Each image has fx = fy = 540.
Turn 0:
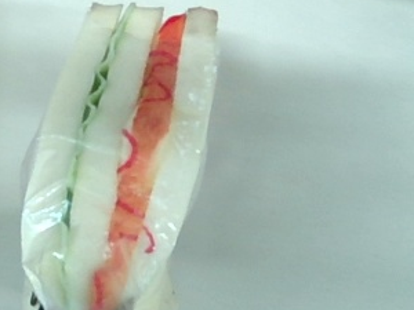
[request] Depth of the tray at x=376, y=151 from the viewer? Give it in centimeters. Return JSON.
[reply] {"estimate_cm": 28.2}
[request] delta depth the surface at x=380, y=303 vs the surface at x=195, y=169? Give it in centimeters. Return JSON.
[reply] {"estimate_cm": 17.5}
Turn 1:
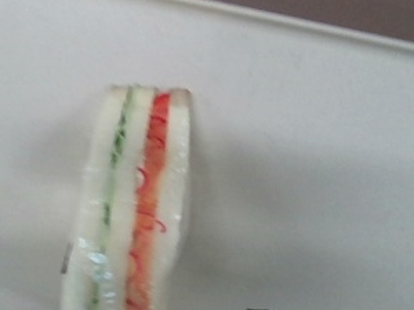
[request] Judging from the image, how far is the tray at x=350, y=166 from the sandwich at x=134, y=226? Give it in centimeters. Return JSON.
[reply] {"estimate_cm": 14.1}
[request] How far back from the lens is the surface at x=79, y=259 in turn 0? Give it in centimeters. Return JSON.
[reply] {"estimate_cm": 12.5}
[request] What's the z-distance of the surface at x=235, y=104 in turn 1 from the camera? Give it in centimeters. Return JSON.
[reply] {"estimate_cm": 31.2}
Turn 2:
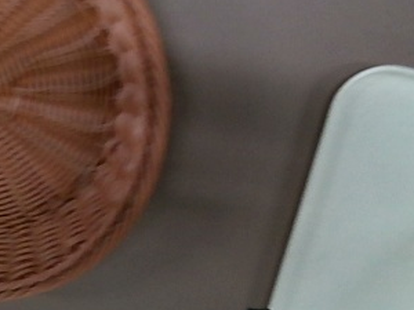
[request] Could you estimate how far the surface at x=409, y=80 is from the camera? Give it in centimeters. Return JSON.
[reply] {"estimate_cm": 37.1}
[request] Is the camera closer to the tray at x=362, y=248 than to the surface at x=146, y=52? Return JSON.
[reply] {"estimate": false}
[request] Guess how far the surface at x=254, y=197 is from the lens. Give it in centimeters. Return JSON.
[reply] {"estimate_cm": 39.9}
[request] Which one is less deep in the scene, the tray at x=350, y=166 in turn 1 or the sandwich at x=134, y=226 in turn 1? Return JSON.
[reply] {"estimate": "sandwich"}
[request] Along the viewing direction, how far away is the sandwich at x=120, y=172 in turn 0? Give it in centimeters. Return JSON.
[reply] {"estimate_cm": 13.3}
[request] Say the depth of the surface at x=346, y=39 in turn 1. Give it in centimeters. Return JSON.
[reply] {"estimate_cm": 31.0}
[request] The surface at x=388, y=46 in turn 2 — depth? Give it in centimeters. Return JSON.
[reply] {"estimate_cm": 36.6}
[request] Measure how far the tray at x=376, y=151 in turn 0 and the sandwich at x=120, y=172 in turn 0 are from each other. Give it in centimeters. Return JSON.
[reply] {"estimate_cm": 18.2}
